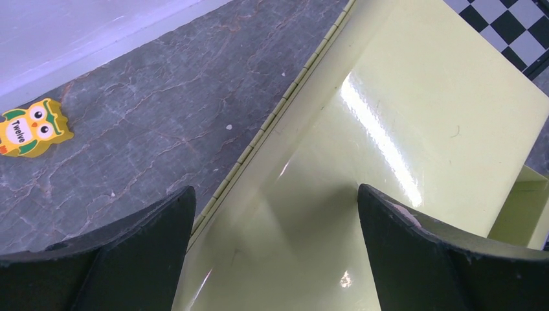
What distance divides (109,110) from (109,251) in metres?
0.32

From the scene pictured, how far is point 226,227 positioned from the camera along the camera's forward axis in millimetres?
139

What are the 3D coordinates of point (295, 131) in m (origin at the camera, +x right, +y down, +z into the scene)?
(0.009, -0.013, 0.146)

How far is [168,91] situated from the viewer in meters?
0.35

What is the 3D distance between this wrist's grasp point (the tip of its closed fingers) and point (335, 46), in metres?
0.09

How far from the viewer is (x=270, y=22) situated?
371mm

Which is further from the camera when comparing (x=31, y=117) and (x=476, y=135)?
(x=31, y=117)

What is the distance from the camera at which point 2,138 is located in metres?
0.31

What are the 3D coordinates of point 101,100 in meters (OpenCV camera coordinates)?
(-0.218, -0.069, 0.341)

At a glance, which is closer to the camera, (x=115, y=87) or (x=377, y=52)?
(x=377, y=52)

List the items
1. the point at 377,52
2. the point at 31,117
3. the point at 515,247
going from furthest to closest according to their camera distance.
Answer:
the point at 31,117, the point at 377,52, the point at 515,247

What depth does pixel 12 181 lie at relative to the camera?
321 mm

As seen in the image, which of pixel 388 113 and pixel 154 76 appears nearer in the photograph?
pixel 388 113

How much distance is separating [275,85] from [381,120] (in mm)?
225

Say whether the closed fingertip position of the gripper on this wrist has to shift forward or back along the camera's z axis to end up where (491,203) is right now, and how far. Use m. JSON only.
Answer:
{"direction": "forward", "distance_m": 0.022}

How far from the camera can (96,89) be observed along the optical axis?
342 millimetres

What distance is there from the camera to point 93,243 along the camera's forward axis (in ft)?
0.24

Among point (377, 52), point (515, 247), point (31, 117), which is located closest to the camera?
point (515, 247)

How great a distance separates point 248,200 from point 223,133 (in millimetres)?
218

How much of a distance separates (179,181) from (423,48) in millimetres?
282

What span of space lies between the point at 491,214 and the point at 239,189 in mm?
156

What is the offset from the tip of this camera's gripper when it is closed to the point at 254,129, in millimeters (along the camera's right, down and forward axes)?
(-29, -52, 200)

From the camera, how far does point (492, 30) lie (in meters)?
0.35

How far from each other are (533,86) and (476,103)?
48 millimetres

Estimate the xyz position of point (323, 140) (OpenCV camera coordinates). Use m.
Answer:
(0.023, -0.008, 0.147)

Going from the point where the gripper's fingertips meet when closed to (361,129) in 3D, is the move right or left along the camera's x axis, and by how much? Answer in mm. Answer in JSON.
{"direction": "right", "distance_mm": 47}

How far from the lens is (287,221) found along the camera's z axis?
0.14m
